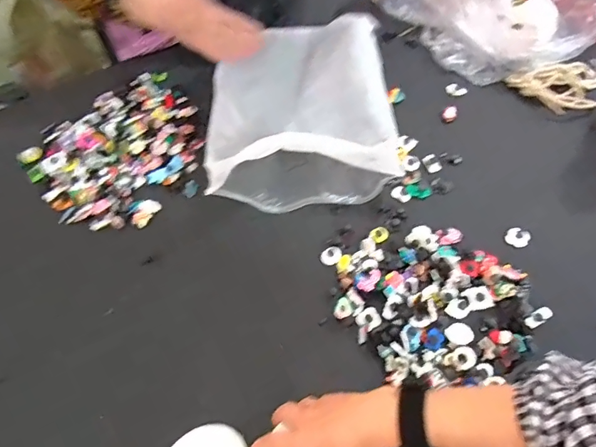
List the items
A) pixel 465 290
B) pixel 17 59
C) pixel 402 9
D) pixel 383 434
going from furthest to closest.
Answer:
1. pixel 17 59
2. pixel 402 9
3. pixel 465 290
4. pixel 383 434

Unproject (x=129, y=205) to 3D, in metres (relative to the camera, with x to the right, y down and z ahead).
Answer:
(-0.255, -0.027, 0.681)

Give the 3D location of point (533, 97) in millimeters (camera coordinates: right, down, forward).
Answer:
(384, -205, 690)

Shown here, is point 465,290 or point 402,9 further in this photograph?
point 402,9

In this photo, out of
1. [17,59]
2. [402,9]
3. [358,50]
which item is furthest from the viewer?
[17,59]

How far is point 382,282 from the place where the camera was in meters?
0.56

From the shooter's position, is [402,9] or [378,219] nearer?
[378,219]

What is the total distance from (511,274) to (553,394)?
0.29m

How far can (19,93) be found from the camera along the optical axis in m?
1.08

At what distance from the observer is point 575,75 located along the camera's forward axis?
0.70 metres

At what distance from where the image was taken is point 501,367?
51.3cm

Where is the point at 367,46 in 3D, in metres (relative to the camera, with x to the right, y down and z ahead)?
(0.113, -0.285, 0.694)

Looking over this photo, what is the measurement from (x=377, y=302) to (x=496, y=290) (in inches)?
6.00

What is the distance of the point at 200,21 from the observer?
2.195 ft

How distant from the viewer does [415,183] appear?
64.6cm

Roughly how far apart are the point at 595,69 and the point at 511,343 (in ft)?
1.68

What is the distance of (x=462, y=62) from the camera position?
29.40 inches

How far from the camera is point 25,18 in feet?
3.40

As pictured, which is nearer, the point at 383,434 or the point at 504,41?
the point at 383,434

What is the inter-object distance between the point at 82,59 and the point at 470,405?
115.8 cm

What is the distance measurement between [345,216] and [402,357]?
0.22 metres

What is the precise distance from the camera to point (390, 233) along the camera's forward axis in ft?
2.04

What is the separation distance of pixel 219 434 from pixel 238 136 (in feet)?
1.30
